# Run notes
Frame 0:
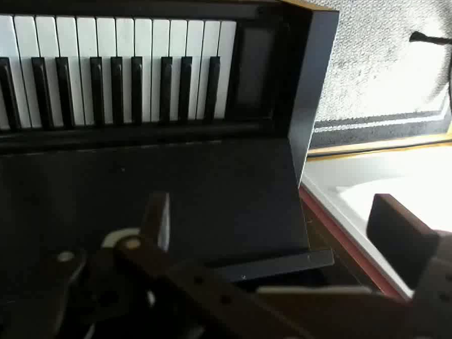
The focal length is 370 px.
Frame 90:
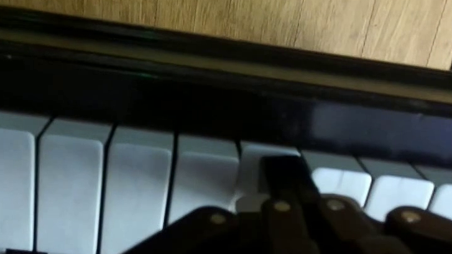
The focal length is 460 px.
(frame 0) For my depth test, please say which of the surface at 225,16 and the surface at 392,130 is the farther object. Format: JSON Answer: {"value": "surface at 392,130"}
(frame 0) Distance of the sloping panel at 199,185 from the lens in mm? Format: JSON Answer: {"value_mm": 515}
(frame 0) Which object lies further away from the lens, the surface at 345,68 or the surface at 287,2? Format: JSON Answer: {"value": "surface at 345,68"}
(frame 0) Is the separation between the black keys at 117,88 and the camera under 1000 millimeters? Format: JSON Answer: {"value": true}
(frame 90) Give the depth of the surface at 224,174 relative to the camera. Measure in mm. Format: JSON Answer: {"value_mm": 154}
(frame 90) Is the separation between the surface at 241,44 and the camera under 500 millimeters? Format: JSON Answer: {"value": true}
